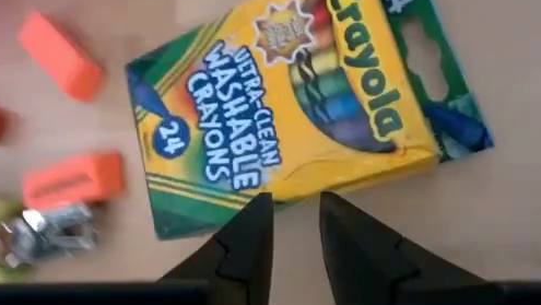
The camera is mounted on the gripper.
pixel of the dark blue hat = Not found
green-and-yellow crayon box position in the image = (279, 95)
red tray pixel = Red tray not visible
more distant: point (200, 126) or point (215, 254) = Point (200, 126)
